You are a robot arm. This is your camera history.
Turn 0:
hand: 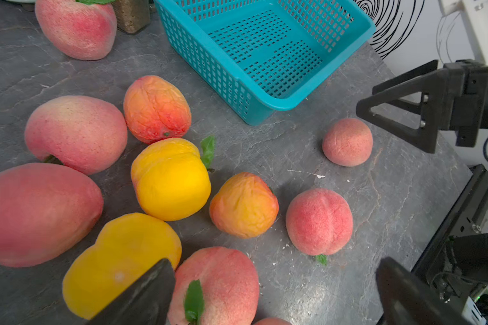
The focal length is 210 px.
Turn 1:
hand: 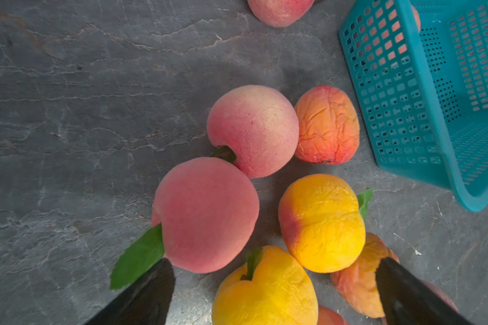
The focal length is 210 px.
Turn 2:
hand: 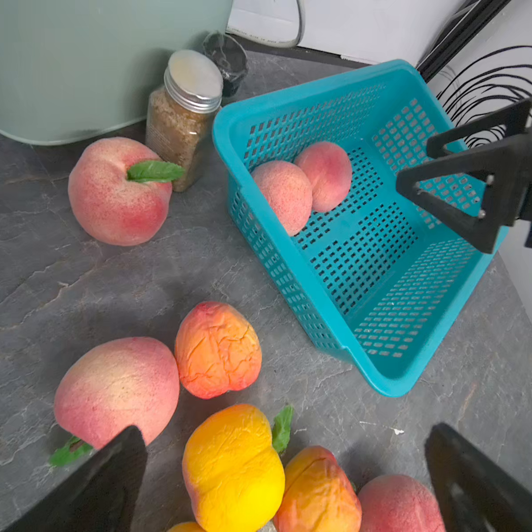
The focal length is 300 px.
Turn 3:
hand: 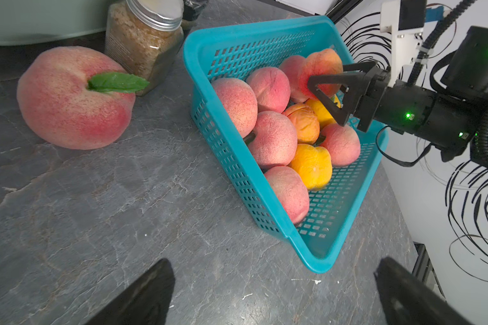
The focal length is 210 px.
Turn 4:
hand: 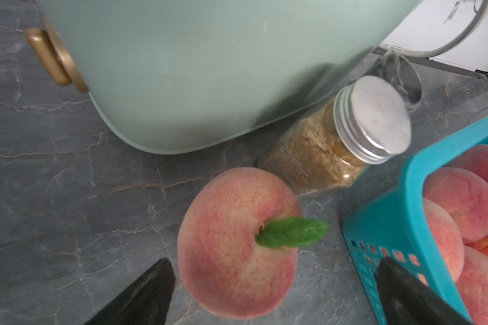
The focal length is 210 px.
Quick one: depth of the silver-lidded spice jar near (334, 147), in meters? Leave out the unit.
0.119
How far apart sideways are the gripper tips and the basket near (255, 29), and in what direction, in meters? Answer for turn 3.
left: 0.023
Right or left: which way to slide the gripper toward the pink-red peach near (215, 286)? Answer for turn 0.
left
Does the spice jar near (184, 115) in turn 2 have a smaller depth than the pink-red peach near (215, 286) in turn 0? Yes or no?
No
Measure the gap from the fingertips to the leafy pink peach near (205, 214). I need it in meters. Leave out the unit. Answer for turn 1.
0.051
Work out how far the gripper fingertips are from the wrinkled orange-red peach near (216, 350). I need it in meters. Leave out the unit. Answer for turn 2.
0.138
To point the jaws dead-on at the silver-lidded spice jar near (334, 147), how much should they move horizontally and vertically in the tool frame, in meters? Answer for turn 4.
right: 0.033 / up: 0.034
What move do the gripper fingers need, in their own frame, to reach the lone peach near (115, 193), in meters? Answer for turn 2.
left: 0.123 / up: 0.036 / forward: 0.153
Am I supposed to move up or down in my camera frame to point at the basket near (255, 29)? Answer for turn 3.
up
